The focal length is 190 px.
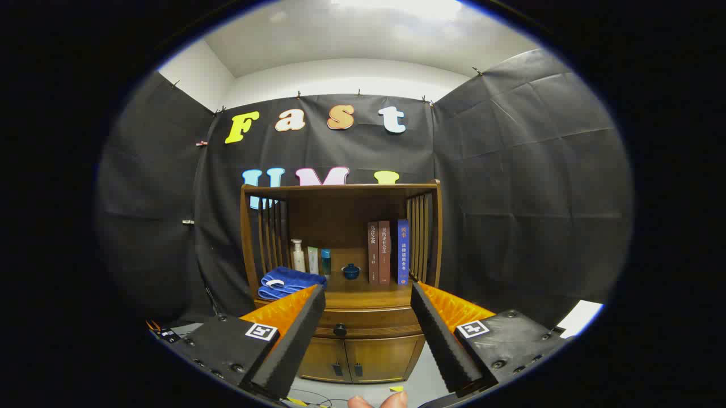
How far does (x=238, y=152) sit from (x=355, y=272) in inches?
50.30

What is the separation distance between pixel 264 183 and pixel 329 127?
66.8cm

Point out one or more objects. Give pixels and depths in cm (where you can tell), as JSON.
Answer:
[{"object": "dark round knob", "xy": [339, 330], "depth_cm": 39.9}, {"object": "top shelf", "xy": [341, 189], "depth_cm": 49.2}, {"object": "small blue lidded bowl", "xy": [350, 272], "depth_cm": 67.7}, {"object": "countertop", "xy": [368, 295], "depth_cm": 54.4}, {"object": "folded blue towel", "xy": [287, 283], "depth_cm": 49.9}, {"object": "brown wooden cabinet", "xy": [363, 351]}]

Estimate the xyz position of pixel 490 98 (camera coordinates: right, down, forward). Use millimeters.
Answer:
(741, -783, 710)

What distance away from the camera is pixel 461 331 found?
0.062 meters

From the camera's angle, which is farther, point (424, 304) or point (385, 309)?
point (385, 309)

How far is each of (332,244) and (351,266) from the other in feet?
0.517

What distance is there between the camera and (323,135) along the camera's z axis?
1.229 metres

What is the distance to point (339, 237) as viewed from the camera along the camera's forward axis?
800 millimetres

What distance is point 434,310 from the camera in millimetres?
96

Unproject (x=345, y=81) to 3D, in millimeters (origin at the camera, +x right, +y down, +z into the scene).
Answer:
(-205, -1400, 1319)

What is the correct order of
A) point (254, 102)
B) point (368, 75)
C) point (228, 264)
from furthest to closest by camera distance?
point (368, 75)
point (254, 102)
point (228, 264)

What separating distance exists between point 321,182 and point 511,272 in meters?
1.285

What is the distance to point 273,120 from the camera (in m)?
1.170

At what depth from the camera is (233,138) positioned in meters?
1.086

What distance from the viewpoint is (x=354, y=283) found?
645 millimetres

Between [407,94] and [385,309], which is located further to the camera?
[407,94]

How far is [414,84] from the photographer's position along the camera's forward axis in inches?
54.35
